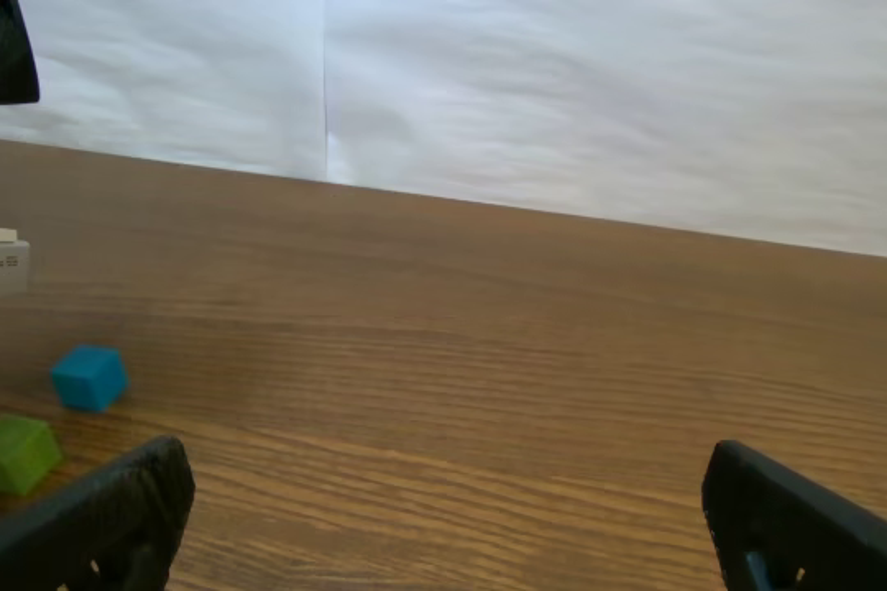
> How much does the wrist need to advance for the fingertips to be even with the blue cube @ x=91, y=380?
(A) 17.6 cm
(B) 36.3 cm
A
> how much further forward from the jaw tips to the green cube @ x=10, y=453
(A) 6.4 cm
(B) 3.6 cm
(C) 11.5 cm
(D) 2.0 cm
C
> Measure the sideways offset of the blue cube @ x=91, y=380 from the jaws.
(A) right by 21.0 cm
(B) left by 21.0 cm
B
